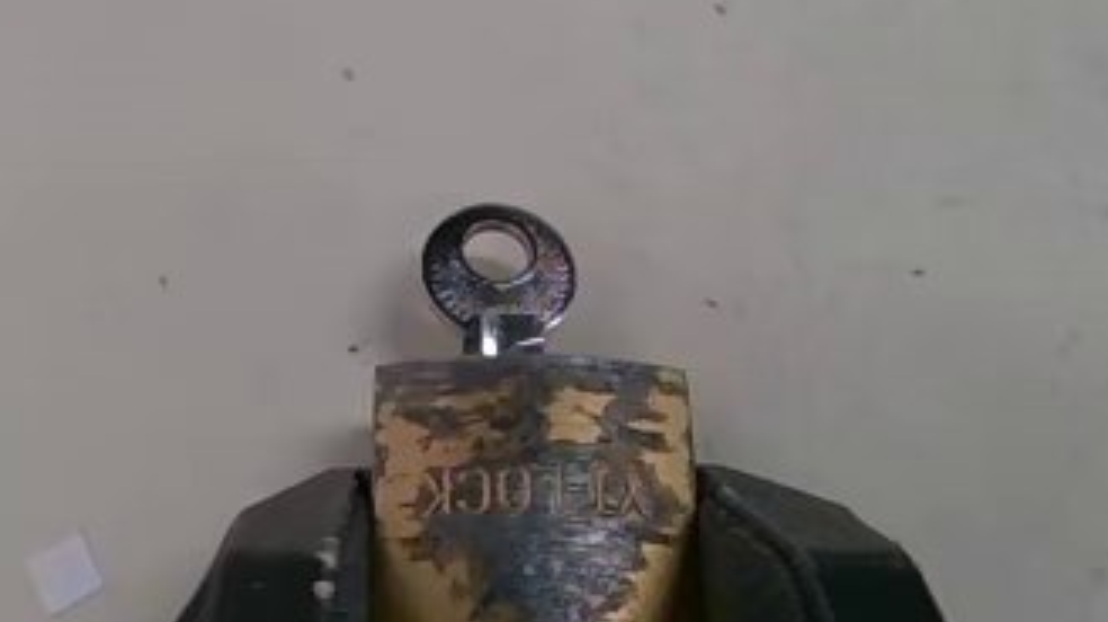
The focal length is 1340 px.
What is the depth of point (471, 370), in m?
0.094
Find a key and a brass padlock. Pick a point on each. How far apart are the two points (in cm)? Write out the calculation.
Key: pixel (498, 278), depth ≈ 10.2 cm
Brass padlock: pixel (532, 505), depth ≈ 9.0 cm
Offset in the image plane ≈ 1.7 cm
Depth offset = 10.2 - 9.0 = 1.2 cm
Distance = √(offset in the image plane² + depth offset²) = √(1.7² + 1.2²) = 2.1 cm
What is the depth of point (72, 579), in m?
0.105
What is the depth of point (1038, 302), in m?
0.113
